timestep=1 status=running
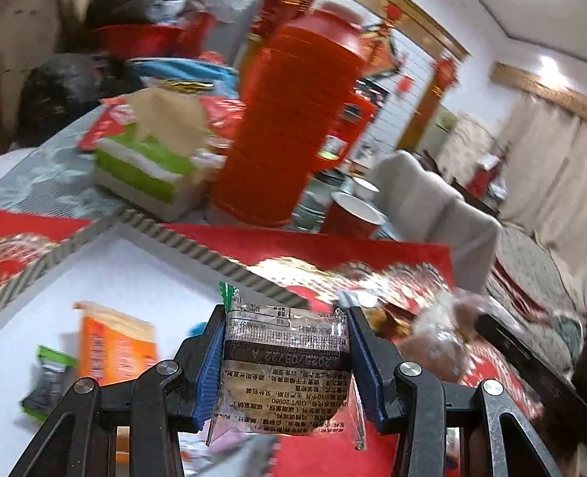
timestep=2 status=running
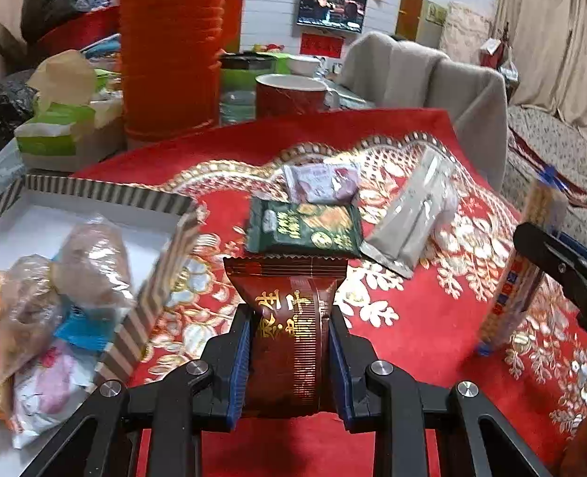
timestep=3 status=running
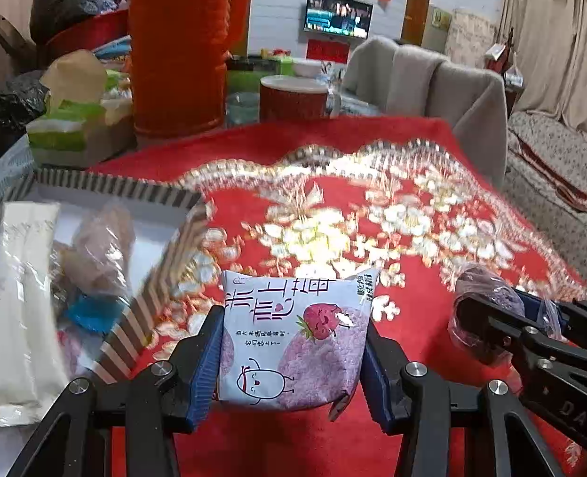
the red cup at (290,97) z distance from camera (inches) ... 11.7
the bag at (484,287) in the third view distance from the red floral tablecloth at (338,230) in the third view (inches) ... 5.3
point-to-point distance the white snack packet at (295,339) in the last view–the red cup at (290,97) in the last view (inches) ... 11.0
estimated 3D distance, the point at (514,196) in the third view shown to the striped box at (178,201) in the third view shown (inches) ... 101.2
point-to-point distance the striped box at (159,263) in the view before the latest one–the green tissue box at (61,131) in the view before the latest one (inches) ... 9.8
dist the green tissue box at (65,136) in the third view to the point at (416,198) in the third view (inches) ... 16.7
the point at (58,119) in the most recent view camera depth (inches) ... 10.0
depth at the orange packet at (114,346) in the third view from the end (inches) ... 5.9
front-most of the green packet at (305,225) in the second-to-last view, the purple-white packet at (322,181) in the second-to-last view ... green packet
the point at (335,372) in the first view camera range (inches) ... 3.8
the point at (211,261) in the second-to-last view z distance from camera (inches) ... 8.0
